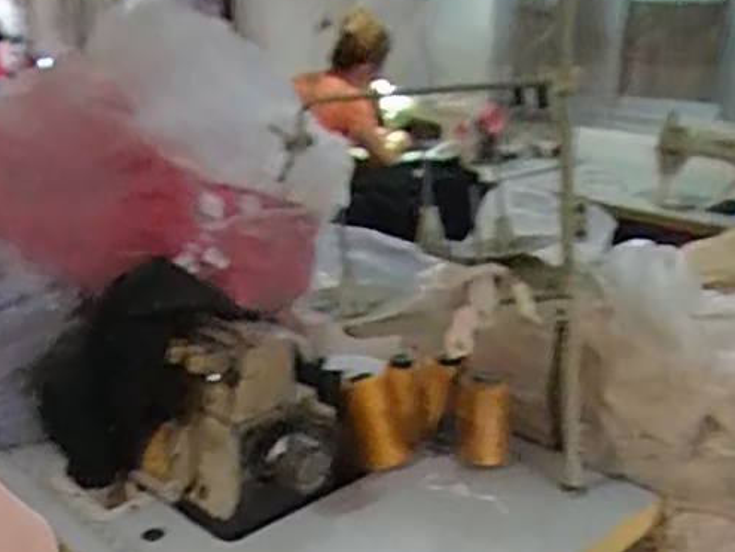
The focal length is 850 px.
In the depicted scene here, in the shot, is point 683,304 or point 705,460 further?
point 683,304

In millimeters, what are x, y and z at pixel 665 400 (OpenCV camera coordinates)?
(330, 138, 931)

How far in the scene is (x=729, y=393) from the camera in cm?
92.6

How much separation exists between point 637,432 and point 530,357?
14.7 centimetres

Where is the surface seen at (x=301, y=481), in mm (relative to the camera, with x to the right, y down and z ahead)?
(-69, 215, 880)

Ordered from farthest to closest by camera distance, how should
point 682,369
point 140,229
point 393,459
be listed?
point 140,229, point 393,459, point 682,369

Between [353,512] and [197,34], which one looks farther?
[197,34]

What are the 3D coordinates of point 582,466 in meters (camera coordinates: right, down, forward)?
(0.266, 0.236, 1.042)

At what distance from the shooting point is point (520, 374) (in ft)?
3.39

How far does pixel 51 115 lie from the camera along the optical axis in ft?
4.54

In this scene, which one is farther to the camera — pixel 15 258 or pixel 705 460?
pixel 15 258

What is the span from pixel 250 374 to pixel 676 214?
2188mm

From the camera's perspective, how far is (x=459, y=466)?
40.04 inches

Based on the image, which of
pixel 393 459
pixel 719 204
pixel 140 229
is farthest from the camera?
pixel 719 204

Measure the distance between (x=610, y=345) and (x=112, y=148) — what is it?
77.4cm

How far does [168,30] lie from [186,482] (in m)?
0.69

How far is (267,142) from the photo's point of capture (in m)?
1.10

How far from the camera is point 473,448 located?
3.452 ft

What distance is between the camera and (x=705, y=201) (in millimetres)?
2715

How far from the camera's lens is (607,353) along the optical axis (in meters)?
0.95

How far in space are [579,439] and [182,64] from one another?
0.77 m

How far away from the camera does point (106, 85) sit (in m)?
1.34

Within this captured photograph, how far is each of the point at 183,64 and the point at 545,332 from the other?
675mm
